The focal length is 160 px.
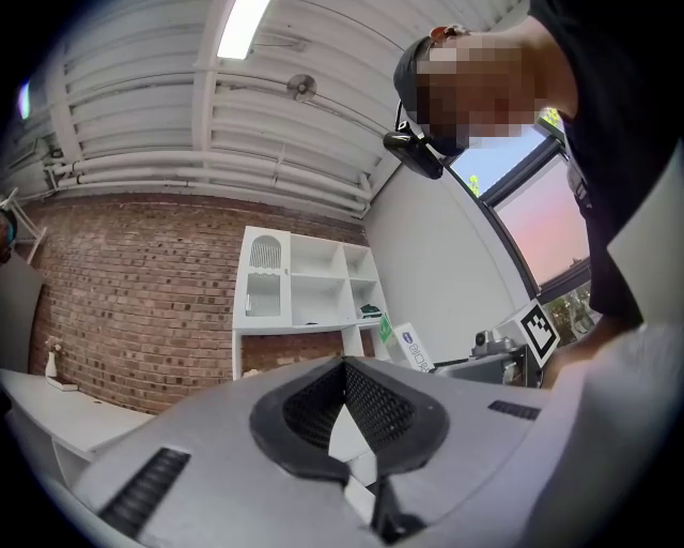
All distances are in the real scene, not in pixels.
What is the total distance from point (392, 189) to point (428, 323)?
1.422 metres

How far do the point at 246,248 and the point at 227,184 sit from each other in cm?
93.0

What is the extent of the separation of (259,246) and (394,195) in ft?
4.751

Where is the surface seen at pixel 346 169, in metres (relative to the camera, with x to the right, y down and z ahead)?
(0.032, -1.232, 1.702)

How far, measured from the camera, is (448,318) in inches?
41.23

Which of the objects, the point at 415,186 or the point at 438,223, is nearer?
the point at 438,223

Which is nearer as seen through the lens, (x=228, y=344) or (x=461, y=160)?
(x=228, y=344)

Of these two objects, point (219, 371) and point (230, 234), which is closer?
point (219, 371)

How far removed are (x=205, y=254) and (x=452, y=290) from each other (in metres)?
1.899

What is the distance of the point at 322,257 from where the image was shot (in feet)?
4.640

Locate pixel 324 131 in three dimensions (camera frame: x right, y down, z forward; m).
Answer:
(-0.194, -1.406, 1.270)

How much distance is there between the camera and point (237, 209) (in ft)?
4.398

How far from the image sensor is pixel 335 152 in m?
1.496

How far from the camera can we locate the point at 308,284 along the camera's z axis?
114.6 centimetres

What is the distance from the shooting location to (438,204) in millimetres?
1174

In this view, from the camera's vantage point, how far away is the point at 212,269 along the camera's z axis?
1.016m

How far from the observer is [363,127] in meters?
1.285
